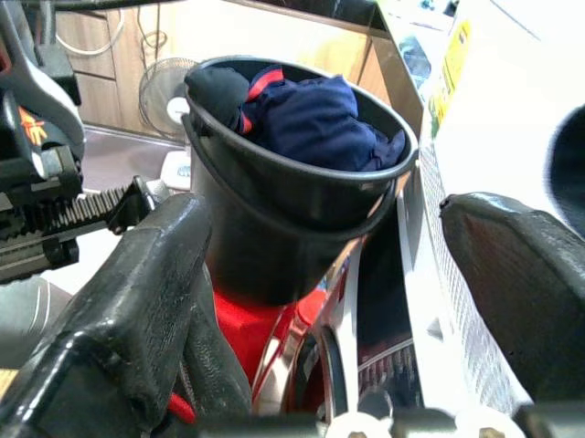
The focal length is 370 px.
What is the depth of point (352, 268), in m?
0.43
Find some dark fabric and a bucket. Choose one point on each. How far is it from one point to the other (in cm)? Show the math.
Dark fabric: at (218, 88), depth ≈ 40.8 cm
Bucket: at (287, 214), depth ≈ 38.7 cm
Difference in the image plane ≈ 16.0 cm
Depth difference = 40.8 − 38.7 = 2.1 cm
Distance = √(difference in the image plane² + depth difference²) = √(16.0² + 2.1²) = 16.1 cm
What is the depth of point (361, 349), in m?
0.38
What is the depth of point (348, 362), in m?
0.39
